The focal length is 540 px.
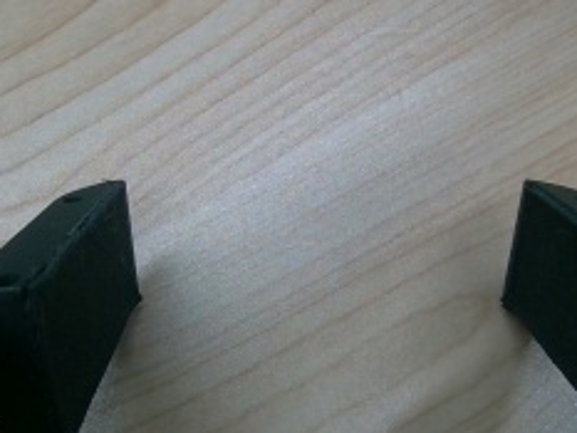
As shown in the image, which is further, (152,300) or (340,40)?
(340,40)

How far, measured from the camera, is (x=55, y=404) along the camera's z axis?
6.7 cm

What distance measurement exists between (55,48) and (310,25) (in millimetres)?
62

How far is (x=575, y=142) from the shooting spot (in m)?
0.119

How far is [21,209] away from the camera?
0.363 feet

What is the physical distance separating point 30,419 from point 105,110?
7.4 cm

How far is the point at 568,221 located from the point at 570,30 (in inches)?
3.04

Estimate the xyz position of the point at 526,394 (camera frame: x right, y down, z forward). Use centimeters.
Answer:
(4.3, 3.2, 9.5)

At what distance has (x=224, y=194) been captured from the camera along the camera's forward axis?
11.3 centimetres

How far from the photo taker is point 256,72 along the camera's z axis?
127mm

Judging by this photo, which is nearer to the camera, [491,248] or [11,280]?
[11,280]

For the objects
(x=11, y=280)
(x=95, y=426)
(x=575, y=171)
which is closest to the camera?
(x=11, y=280)

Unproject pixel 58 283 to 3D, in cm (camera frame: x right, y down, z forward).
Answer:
(-3.0, 0.9, 6.9)

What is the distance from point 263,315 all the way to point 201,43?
0.069 m

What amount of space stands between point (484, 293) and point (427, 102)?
46 mm

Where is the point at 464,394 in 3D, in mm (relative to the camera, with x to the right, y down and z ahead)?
(31, 32, 94)

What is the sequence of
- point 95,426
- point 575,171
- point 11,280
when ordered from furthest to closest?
point 575,171 > point 95,426 > point 11,280

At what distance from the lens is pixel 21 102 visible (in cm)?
12.3

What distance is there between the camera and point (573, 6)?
0.453 feet

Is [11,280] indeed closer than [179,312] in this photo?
Yes

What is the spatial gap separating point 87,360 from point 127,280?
21 millimetres

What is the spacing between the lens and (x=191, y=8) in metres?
0.136

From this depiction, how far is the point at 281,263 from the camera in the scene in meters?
0.106
